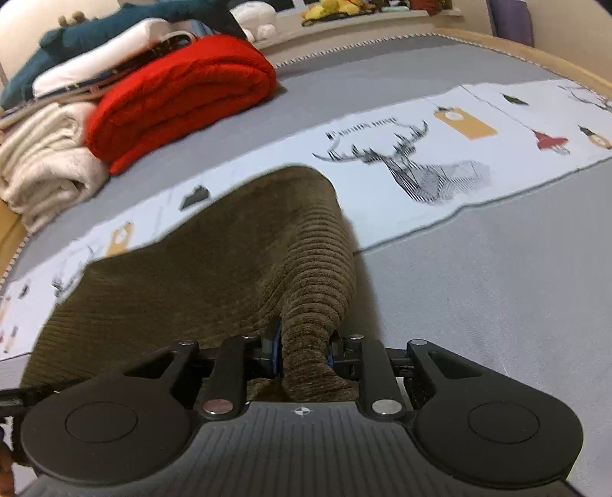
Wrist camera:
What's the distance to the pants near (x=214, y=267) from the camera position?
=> It's about 8.7 inches away.
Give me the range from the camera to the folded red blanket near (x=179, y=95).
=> Depth: 24.4 inches.
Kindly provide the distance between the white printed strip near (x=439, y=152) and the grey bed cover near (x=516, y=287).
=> Around 8.4 inches.
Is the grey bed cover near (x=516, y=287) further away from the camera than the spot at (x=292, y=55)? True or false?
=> False
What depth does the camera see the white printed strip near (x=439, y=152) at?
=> Estimated at 12.8 inches.
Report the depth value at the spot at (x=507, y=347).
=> Looks like 6.2 inches.
